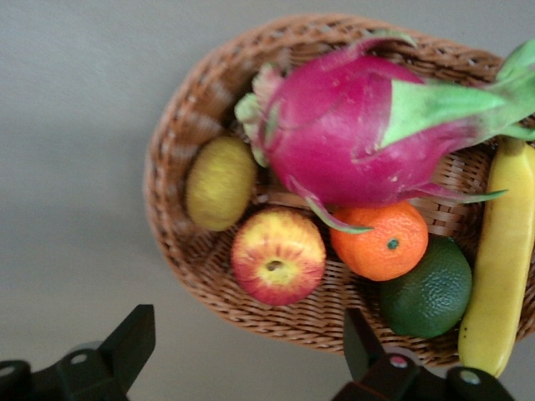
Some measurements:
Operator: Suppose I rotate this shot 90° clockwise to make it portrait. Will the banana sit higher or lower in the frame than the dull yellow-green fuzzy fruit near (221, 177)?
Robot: lower
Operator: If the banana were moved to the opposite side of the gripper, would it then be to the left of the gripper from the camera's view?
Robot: yes
